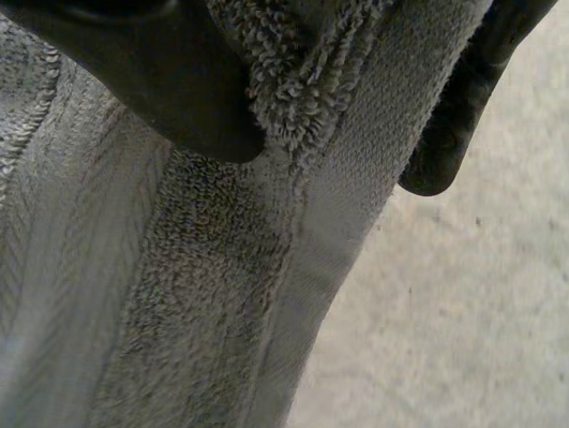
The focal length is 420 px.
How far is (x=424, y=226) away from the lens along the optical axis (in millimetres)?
673

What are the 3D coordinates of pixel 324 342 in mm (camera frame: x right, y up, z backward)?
(63, -203, -674)

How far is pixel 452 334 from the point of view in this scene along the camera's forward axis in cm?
63.9

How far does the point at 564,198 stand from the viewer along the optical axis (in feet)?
2.094

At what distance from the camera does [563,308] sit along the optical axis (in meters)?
0.615

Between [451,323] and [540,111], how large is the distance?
371 millimetres

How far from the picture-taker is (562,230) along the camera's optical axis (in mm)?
632

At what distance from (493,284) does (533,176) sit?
0.600 feet

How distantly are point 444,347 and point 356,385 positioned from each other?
0.146 m

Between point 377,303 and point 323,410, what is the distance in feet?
0.602

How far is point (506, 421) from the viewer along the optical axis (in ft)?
1.989

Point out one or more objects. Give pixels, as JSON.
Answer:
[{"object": "towel", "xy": [167, 295]}]

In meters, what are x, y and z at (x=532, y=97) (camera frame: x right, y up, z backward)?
(0.406, 0.192, -0.671)

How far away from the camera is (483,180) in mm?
666

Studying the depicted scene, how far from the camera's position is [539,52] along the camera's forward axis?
2.232ft
